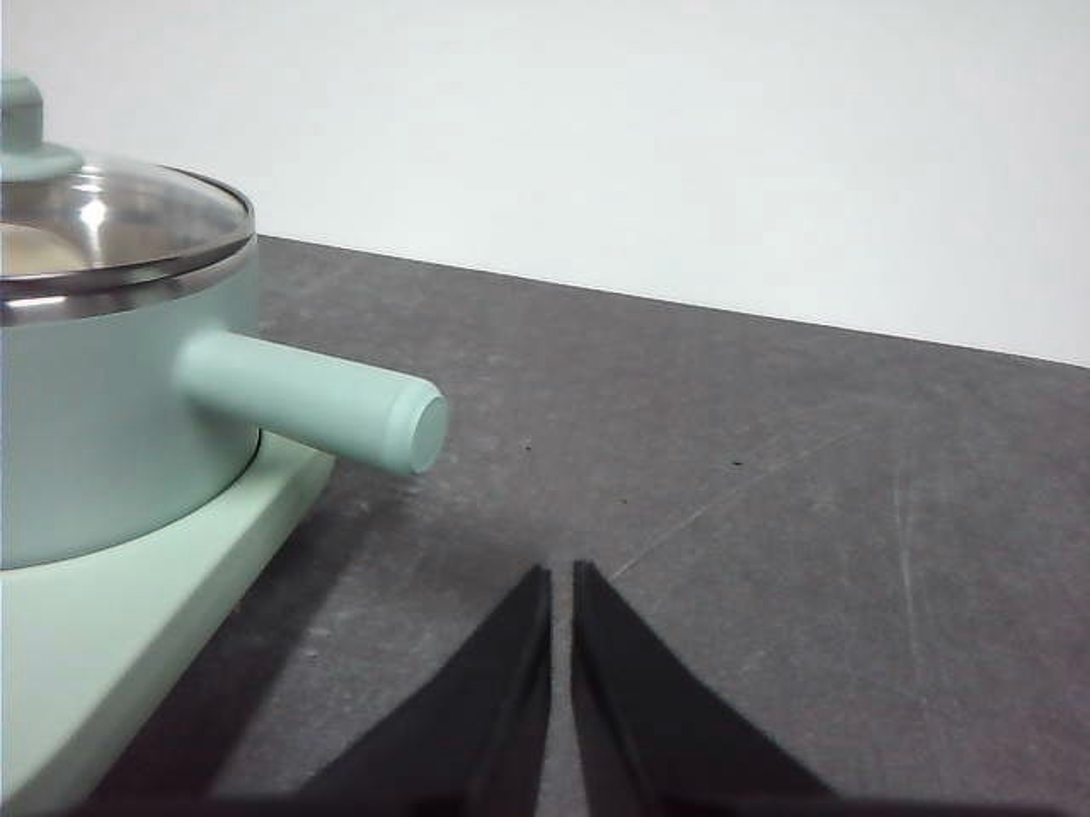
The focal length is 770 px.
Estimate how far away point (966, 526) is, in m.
0.437
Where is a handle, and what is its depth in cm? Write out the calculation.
Location: (372, 416)
Endpoints: (182, 355), (442, 436)
Apparent span = √((442 - 182)² + (436 - 355)²) = 272 px
Physical span ≈ 8.5 cm
Distance from the camera = focal length × physical span / apparent span = 770 × 8.5 / 272 = 24.1 cm
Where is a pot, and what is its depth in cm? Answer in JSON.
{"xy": [142, 383], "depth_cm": 23.5}
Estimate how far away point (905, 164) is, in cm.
65.9
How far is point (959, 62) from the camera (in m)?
0.623
